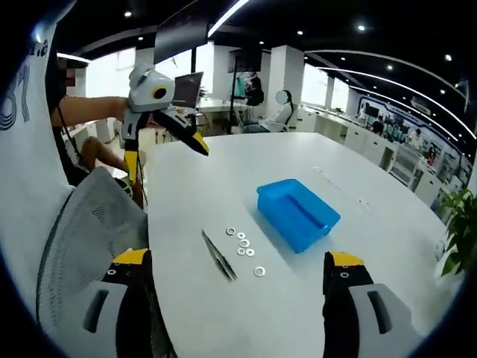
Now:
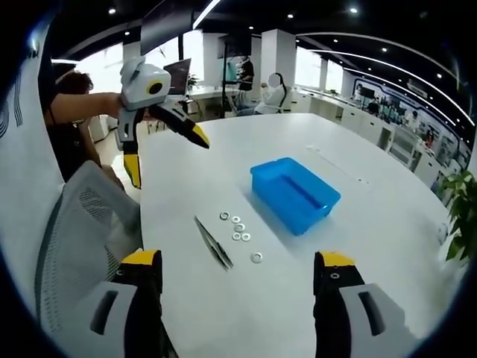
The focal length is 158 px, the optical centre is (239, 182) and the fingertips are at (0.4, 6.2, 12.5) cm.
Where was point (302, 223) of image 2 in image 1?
[303, 241]
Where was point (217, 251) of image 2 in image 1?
[223, 264]
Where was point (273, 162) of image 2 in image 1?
[278, 183]
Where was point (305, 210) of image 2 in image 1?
[307, 229]
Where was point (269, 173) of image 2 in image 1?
[275, 193]
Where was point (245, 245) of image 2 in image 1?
[249, 259]
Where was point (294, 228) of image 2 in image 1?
[295, 246]
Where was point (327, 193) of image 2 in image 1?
[328, 214]
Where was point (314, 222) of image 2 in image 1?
[314, 241]
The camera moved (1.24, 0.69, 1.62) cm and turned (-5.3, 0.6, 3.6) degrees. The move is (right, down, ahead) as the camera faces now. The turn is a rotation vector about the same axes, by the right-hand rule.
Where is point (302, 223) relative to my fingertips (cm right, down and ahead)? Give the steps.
In image 1: (303, 241)
Lens distortion: too large to triangulate
Depth by eye ≈ 23.6 cm
Right of the camera ≈ 10.1 cm
Down from the camera ≈ 6.6 cm
Offset = (right, down, depth) - fingertips = (10.1, 6.6, 23.6) - (0.4, 6.2, 12.5) = (9.7, 0.4, 11.1) cm
Between the fingers? no
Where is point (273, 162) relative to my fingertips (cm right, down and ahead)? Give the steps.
In image 1: (278, 183)
Lens distortion: small
Without the rotation = (278, 183) rotated by (5.3, -0.6, -3.6) degrees = (276, 166)
Shift in y = 166 - 162 = 4 px, too small to triangulate
Depth by eye ≈ 35.8 cm
Right of the camera = (x - centre x) * depth / focal length = (273 - 239) * 35.8 / 158 = 7.7 cm
Down from the camera = (y - centre y) * depth / focal length = (162 - 182) * 35.8 / 158 = -4.5 cm
Offset = (right, down, depth) - fingertips = (7.7, -4.5, 35.8) - (0.4, 6.2, 12.5) = (7.3, -10.7, 23.3) cm
Between the fingers? no
